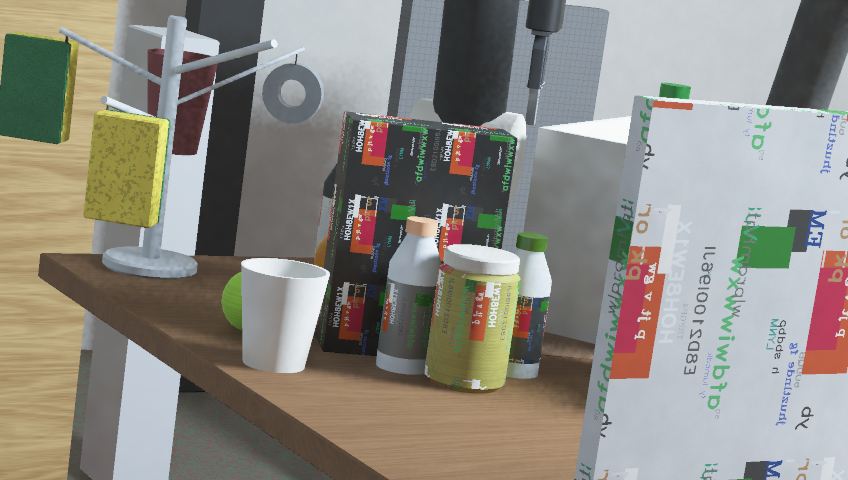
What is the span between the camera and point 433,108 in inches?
81.46

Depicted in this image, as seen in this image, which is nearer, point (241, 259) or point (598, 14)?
point (241, 259)

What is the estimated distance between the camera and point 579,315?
2.08 m

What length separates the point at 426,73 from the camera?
149.61 inches

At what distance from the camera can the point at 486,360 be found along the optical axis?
179.3 centimetres

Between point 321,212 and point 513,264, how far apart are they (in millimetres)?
488

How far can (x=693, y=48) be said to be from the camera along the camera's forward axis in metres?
5.41

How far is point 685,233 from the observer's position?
4.127 feet

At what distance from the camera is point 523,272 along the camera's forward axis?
1.87m

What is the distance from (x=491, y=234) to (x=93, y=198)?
42.3 centimetres

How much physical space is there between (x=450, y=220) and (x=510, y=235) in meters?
2.12

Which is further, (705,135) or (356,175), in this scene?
(356,175)

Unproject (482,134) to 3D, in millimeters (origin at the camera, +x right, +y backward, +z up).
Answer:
(57, -1867, 103)

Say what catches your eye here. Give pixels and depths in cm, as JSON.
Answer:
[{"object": "jar", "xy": [473, 319], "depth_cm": 178.3}, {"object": "sponge", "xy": [126, 168], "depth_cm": 197.8}]

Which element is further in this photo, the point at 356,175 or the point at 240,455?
the point at 240,455

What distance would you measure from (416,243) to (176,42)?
16.99 inches

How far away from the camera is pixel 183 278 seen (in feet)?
6.95

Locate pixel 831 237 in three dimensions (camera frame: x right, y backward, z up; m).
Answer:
(0.282, -1.327, 0.002)
